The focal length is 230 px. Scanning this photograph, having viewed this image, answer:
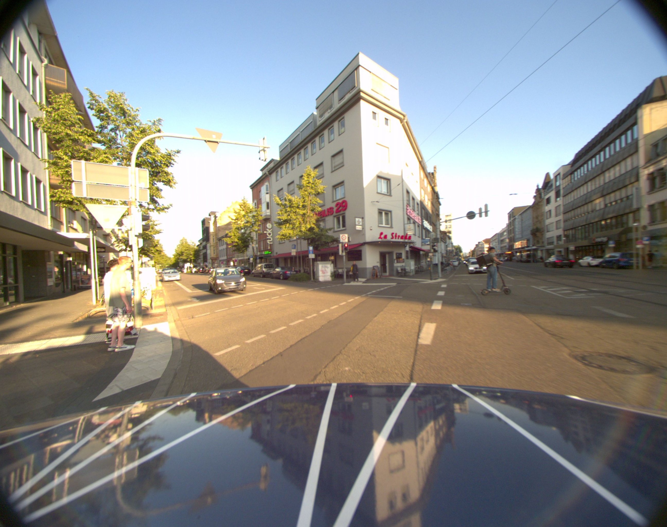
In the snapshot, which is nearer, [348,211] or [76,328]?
[76,328]

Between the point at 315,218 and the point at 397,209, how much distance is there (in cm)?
812

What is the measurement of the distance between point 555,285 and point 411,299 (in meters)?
8.63

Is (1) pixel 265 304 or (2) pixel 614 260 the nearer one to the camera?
(1) pixel 265 304

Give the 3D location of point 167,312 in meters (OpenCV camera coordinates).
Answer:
(-6.35, 1.75, 8.86)

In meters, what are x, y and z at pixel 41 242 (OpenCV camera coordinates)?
(-11.66, -0.93, 9.31)

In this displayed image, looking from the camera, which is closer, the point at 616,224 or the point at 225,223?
the point at 616,224

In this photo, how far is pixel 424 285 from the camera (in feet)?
48.5

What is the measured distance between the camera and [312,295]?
11914 mm

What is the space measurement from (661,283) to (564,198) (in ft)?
161

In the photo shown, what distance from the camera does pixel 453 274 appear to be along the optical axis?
2681cm

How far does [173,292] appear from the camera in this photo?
639 inches

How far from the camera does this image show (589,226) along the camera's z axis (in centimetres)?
3830

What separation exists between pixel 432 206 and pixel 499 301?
42.9 m

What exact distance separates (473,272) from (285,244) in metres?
27.5

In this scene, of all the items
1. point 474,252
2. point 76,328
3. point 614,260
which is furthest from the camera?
point 614,260

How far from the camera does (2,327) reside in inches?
268

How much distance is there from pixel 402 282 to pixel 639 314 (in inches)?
455

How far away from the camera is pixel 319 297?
11086 mm

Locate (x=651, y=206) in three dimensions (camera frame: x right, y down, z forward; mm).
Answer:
(34518, -6456, 25517)

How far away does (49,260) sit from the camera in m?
14.1

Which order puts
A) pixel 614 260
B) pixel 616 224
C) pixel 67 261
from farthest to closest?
pixel 616 224
pixel 614 260
pixel 67 261

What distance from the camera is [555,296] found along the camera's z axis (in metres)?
8.65
